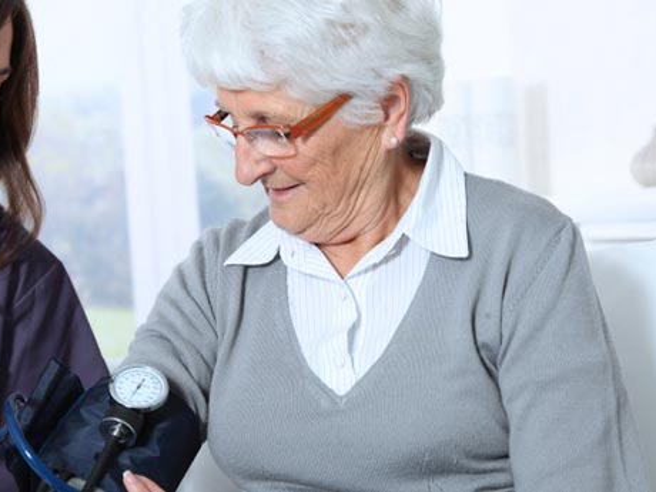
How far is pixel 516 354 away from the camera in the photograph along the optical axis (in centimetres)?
137

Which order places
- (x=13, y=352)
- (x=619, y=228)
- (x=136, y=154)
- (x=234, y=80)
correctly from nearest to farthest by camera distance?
(x=234, y=80) → (x=13, y=352) → (x=619, y=228) → (x=136, y=154)

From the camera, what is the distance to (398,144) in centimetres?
149

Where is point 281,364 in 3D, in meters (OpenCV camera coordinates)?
(-0.06, 0.15, 1.49)

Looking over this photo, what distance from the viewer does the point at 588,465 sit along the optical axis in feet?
4.31

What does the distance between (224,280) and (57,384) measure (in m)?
0.27

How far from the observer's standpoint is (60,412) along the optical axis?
149 cm

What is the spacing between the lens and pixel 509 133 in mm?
3242

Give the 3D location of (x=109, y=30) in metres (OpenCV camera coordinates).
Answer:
(-0.72, -0.71, 3.79)

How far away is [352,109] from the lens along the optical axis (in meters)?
1.43

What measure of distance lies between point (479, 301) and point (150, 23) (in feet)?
8.74

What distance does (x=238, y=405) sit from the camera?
1498 mm

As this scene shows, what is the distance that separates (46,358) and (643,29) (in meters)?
1.95

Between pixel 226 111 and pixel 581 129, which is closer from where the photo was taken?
pixel 226 111

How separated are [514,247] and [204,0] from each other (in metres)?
0.49

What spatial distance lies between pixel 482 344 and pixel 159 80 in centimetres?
263

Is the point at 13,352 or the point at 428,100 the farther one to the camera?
the point at 13,352

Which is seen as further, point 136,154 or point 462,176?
point 136,154

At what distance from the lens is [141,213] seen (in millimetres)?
3859

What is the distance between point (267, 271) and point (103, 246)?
2483 mm

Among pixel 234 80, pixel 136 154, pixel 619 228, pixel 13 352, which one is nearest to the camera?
pixel 234 80

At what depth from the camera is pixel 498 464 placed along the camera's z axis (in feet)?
4.67

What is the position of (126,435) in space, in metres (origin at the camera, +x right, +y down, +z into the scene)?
(-0.25, 0.23, 1.40)
